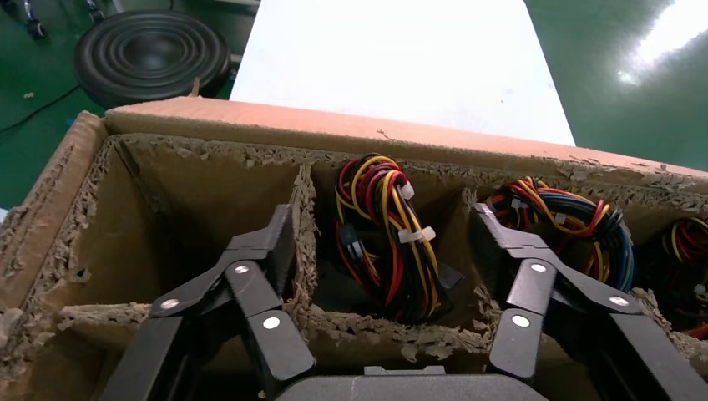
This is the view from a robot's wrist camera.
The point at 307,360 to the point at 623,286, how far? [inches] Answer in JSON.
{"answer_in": 6.6}

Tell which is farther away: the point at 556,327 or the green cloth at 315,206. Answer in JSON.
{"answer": null}

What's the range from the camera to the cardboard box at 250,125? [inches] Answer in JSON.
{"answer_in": 7.2}

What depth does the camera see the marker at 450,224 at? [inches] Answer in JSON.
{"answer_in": null}

